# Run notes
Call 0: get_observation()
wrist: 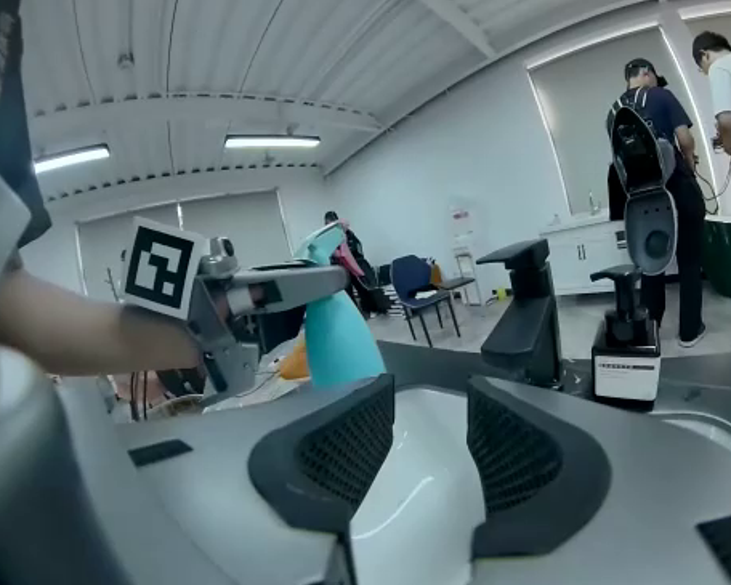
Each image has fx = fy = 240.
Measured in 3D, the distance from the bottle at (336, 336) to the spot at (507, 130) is 3.0 m.
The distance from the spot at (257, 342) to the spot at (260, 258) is 4.5 m.
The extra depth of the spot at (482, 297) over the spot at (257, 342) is 2.2 m.
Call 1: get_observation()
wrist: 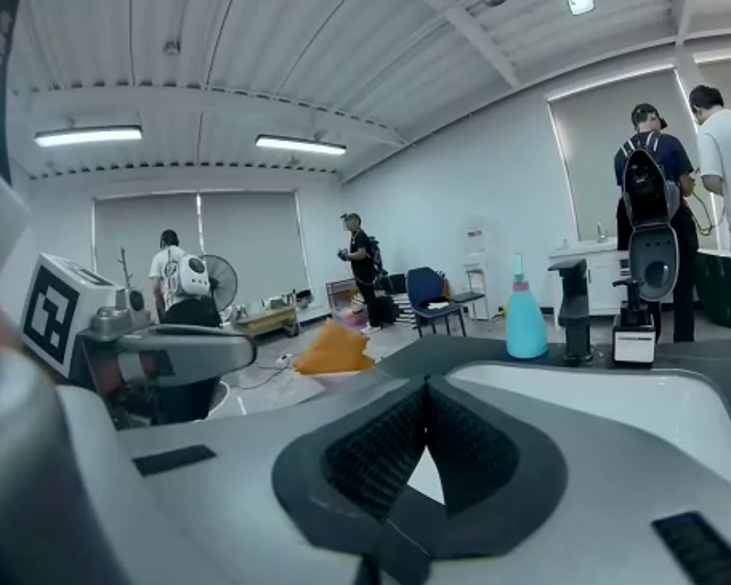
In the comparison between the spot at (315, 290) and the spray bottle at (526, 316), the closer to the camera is the spray bottle at (526, 316).
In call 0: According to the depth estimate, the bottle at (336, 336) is 0.2 m from the camera.
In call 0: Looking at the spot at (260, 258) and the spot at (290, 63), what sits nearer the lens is the spot at (290, 63).
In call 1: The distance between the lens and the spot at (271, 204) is 4.3 m.
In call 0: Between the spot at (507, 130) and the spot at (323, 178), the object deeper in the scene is the spot at (323, 178).
